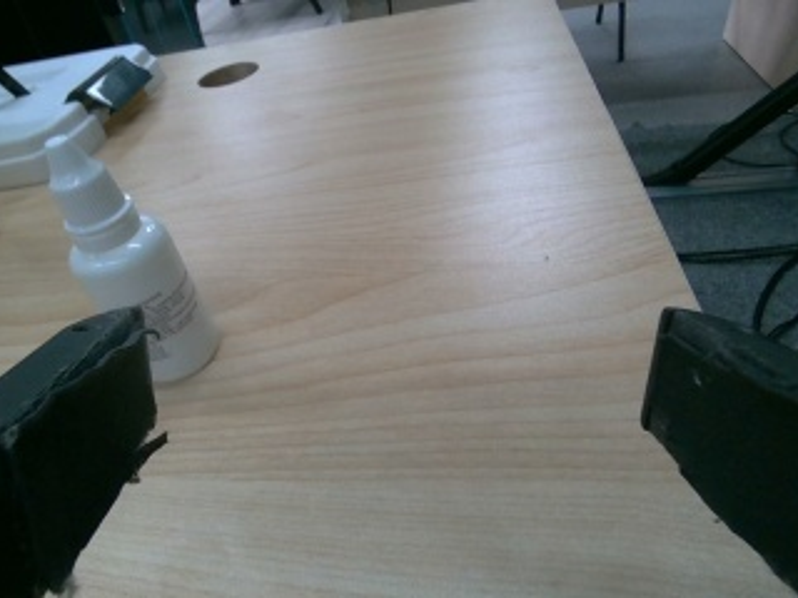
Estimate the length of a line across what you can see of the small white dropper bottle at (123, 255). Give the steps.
Actual span: about 8.1 cm
Endpoints: (45, 149), (203, 364)
Span in pixels = sqrt((203 - 45)^2 + (364 - 149)^2) = 267 px
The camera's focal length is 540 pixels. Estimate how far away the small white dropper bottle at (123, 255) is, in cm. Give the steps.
Depth = focal length * actual span / span in pixels = 540 * 8.1 / 267 = 16.4 cm
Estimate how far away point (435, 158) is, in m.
0.264
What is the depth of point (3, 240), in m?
0.291
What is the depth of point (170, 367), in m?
0.181
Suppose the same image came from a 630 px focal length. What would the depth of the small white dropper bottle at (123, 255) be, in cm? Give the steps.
Depth = focal length * actual span / span in pixels = 630 * 8.1 / 267 = 19.1 cm
